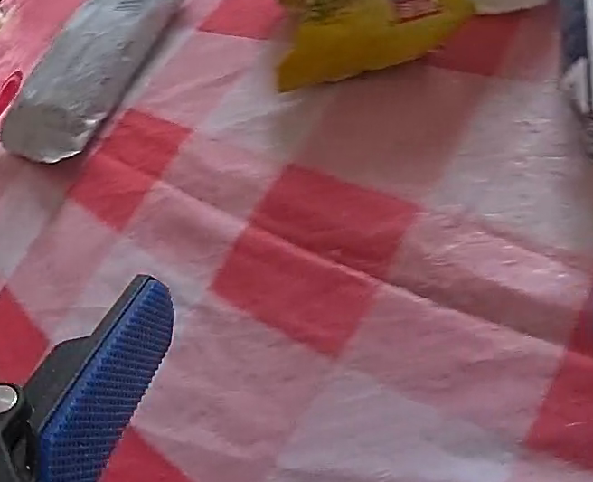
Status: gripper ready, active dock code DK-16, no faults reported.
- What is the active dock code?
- DK-16
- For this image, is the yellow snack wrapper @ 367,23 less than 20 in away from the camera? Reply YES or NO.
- YES
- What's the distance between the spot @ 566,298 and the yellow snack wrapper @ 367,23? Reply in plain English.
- Somewhere around 5 in.
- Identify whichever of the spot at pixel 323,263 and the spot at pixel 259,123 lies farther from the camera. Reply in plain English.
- The spot at pixel 259,123 lies farther out.
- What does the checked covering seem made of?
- Thin plastic or vinyl
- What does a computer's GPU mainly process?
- Graphics and parallel computations
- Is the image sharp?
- No, somewhat soft and grainy
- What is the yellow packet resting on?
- The yellow packet is on the red and white checked cloth.
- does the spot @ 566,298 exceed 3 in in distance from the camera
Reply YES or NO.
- YES
